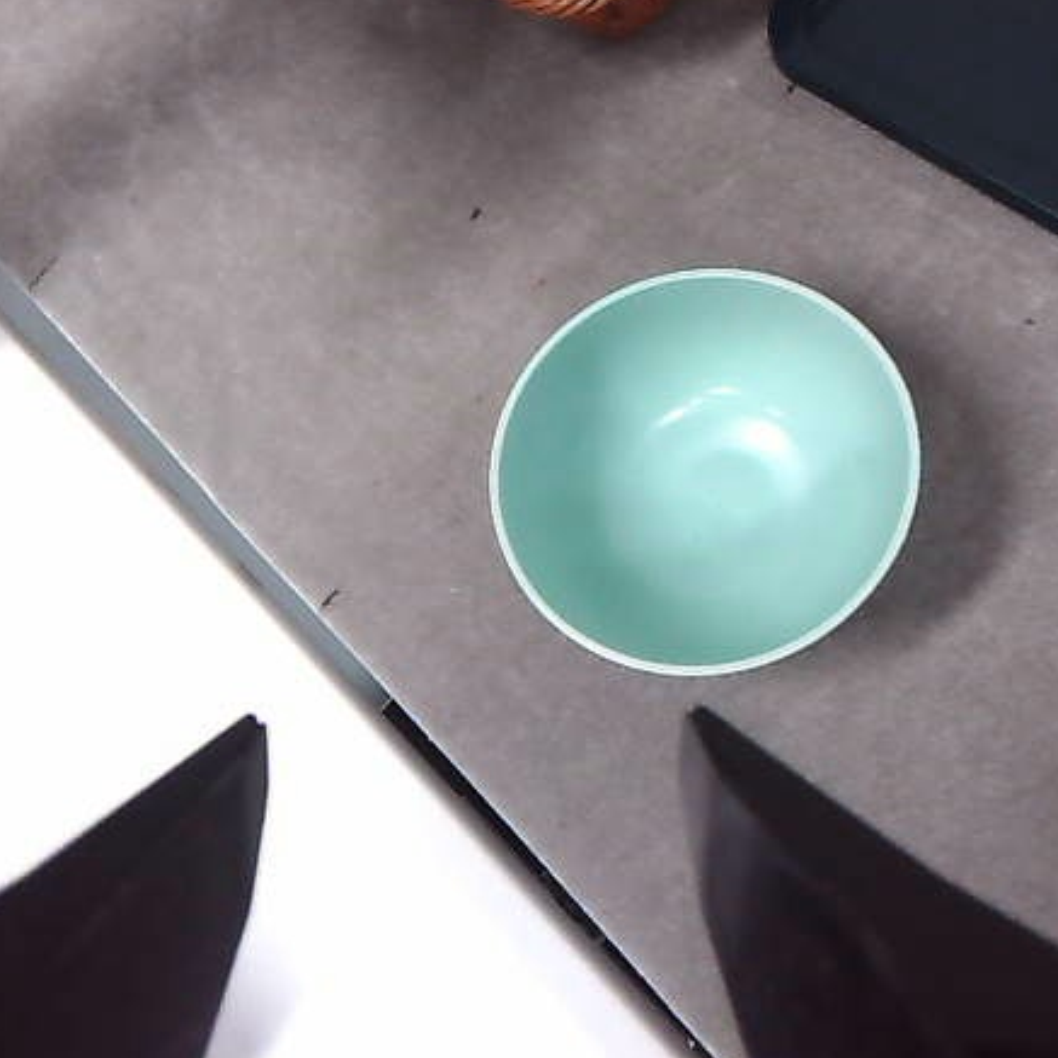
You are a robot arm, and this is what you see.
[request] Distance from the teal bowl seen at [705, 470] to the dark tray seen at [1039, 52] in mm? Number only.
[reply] 174
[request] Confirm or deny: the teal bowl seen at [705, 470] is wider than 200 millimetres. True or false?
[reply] false
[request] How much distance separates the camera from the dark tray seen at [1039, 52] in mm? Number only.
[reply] 358
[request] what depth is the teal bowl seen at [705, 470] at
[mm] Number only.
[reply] 361
